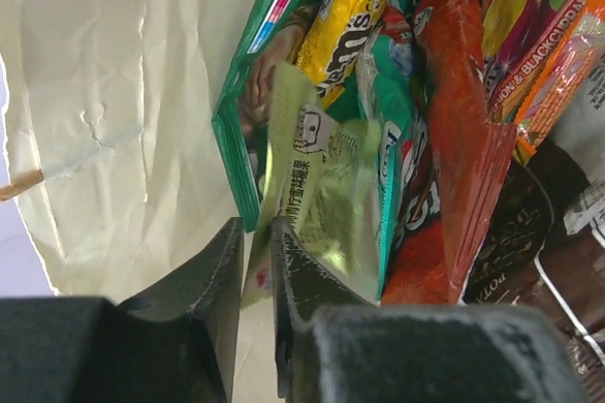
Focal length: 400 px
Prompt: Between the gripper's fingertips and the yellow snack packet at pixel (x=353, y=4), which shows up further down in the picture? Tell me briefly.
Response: The gripper's fingertips are further down in the picture.

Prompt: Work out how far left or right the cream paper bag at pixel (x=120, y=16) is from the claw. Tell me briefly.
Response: Around 3.8 centimeters to the left.

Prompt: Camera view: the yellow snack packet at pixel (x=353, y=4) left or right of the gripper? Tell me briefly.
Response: Confirmed: right.

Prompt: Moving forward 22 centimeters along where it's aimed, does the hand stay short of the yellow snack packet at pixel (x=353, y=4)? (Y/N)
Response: N.

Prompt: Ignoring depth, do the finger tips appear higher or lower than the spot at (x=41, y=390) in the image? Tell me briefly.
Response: In the image, the finger tips appear higher than the spot at (x=41, y=390).

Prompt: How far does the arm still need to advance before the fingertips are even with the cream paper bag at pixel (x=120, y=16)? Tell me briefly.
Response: 2.7 centimeters or so.

